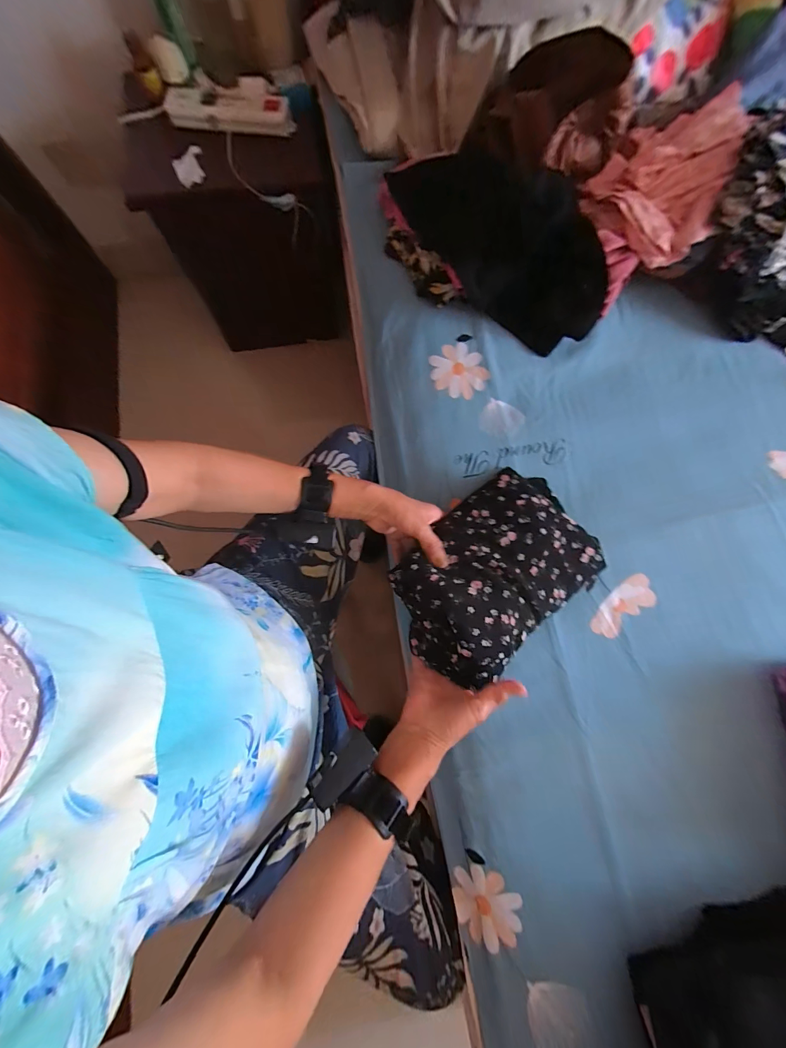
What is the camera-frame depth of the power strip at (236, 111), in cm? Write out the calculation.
Opposite edges: (163, 105), (292, 118)
Real size across the view ~ 26.8 cm
Size in pixels = sqrt((292 - 163)**2 + (118 - 105)**2) = 130 px
Focal length ~ 370 px
Distance from the camera = focal length * real size / size in pixels = 370 * 26.8 / 130 = 76.3 cm
